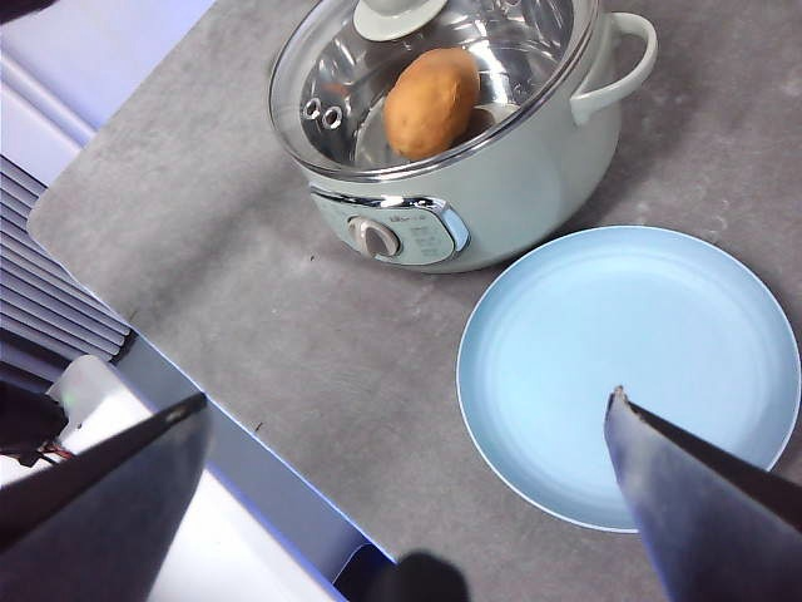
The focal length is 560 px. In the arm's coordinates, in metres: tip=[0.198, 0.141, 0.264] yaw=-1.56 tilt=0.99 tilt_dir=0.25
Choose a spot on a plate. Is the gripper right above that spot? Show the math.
Plate: at (625, 365)
Where the gripper would land: (549, 567)
Gap right in the picture ≈ 0.066 m
Gap up in the picture ≈ 0.115 m
Picture right, in the arm's axes = (cos(yaw), sin(yaw)) = (cos(-1.56), sin(-1.56)) = (0.011, -1.000)
Picture up, in the arm's axes = (-sin(yaw), cos(yaw)) = (1.000, 0.011)
Move = gap right × picture right + gap up × picture up = 0.066 × (0.011, -1.000) + 0.115 × (1.000, 0.011) = (0.116, -0.065) m
Goal = tip + move = (0.198, 0.141) + (0.116, -0.065) = (0.314, 0.076) m
Distance to move = √(0.116² + (-0.065)²) = 0.133 m
Lined up (within 0.02 m)? 0.133 ≥ 0.02, so no
